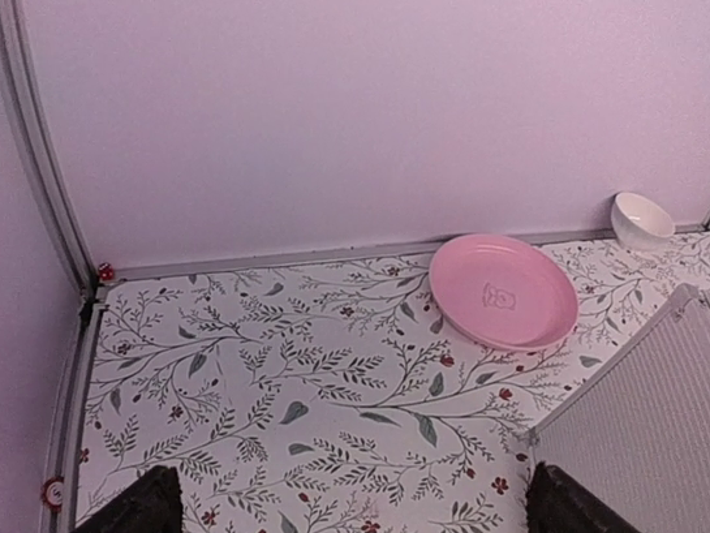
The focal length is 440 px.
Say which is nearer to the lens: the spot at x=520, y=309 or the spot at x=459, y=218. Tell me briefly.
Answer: Closer: the spot at x=520, y=309
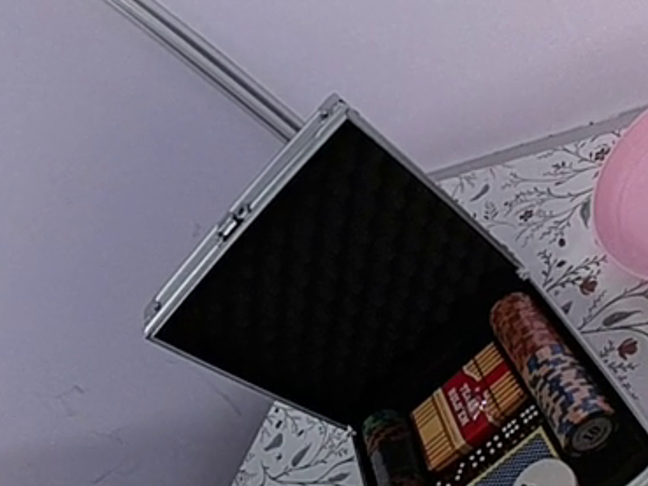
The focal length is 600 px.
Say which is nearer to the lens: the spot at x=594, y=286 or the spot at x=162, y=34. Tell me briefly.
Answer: Closer: the spot at x=594, y=286
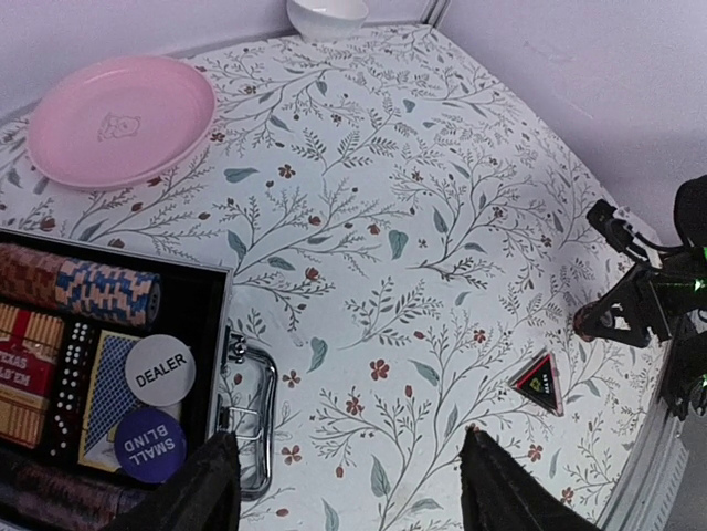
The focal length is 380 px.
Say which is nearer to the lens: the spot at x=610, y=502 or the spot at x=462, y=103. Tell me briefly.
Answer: Closer: the spot at x=610, y=502
